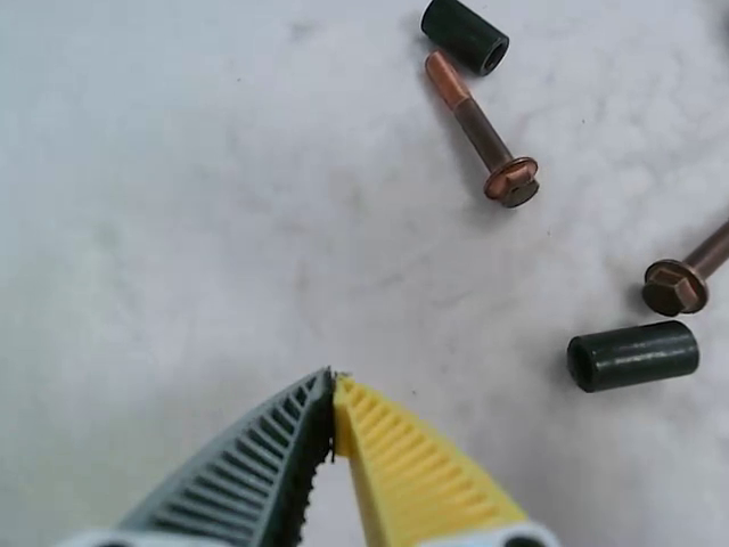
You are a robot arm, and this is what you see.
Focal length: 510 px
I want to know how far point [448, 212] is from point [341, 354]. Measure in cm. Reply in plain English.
I get 7.0 cm.
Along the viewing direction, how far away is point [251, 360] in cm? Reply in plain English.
Depth: 18.3 cm.
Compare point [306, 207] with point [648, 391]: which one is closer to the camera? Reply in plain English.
Going with point [648, 391].
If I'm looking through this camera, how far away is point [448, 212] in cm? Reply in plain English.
Point [448, 212] sits about 20.3 cm away.
